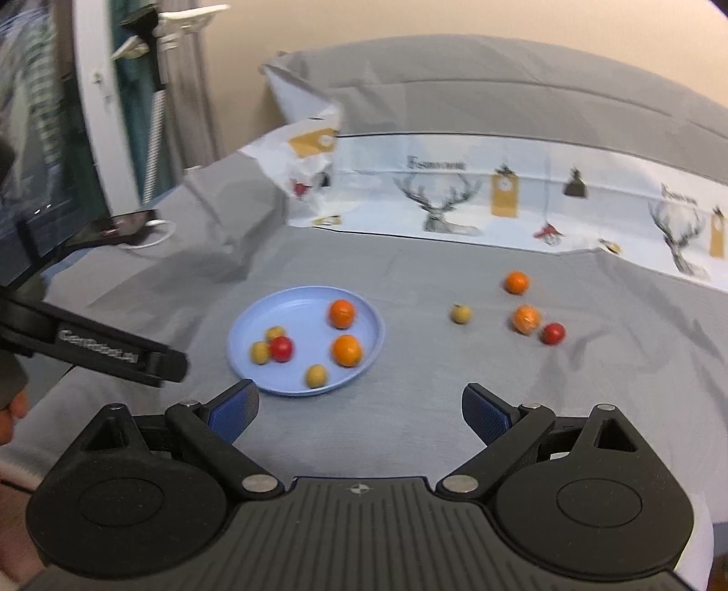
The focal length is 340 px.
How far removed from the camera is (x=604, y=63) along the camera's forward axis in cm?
45.8

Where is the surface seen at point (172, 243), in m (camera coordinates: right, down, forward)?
(-0.263, -0.085, 0.417)

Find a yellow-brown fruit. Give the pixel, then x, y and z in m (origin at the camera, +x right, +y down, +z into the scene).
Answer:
(461,313), at (0.135, 0.012, 0.450)

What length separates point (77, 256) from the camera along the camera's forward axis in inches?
13.89

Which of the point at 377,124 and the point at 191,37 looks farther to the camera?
the point at 191,37

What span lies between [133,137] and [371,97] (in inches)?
30.76

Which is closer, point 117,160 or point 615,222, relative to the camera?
point 615,222

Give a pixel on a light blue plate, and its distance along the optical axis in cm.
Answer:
[291, 304], 49.1 cm

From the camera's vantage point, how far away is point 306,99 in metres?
0.698

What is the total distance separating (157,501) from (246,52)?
1214 millimetres

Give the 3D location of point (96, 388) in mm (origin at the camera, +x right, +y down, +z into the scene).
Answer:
(-302, 95, 293)

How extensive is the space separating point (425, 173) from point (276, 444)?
63.7 centimetres

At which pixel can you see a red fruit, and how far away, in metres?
(553, 333), 0.397 metres

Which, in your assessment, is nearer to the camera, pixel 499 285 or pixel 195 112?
pixel 499 285

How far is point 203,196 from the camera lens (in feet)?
1.597

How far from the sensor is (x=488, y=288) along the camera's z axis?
513 mm

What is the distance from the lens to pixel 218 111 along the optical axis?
0.994 m

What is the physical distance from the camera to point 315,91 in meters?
0.689

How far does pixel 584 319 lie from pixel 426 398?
0.282 m

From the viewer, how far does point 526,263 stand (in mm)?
558
